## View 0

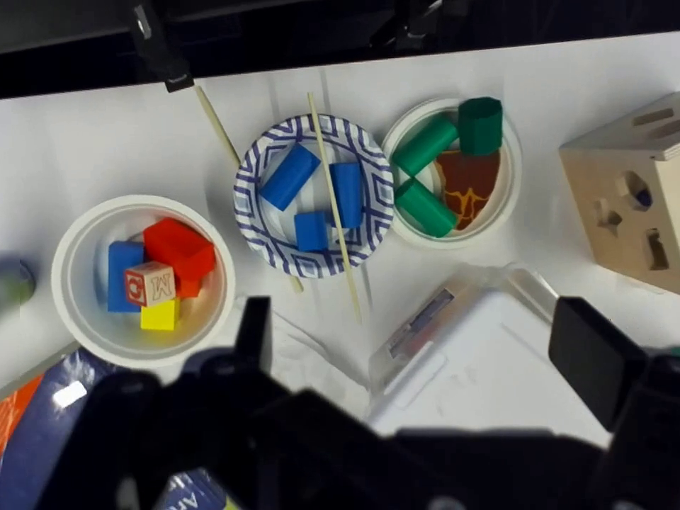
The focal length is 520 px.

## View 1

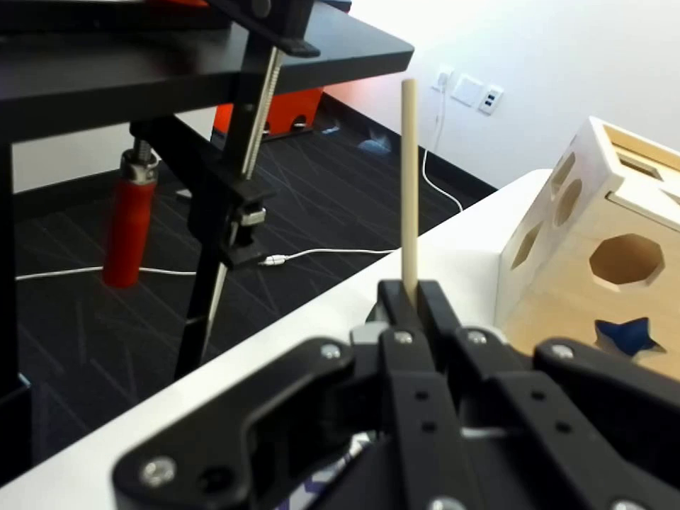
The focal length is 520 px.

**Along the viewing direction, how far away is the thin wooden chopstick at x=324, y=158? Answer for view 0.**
0.478 metres.

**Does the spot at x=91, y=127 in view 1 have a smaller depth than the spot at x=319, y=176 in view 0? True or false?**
True.

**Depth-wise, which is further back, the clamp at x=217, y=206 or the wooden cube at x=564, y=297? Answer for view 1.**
The wooden cube.

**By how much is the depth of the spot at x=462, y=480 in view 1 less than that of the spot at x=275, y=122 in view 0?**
0.422 metres.

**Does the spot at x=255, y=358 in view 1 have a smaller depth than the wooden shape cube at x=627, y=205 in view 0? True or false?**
True.

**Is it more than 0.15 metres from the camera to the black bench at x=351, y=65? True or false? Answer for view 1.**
True.

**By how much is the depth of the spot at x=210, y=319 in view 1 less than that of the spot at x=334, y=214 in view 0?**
0.198 metres.

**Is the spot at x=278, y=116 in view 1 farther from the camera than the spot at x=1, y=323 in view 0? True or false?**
True.

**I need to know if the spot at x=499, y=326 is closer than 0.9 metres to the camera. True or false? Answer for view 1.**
True.

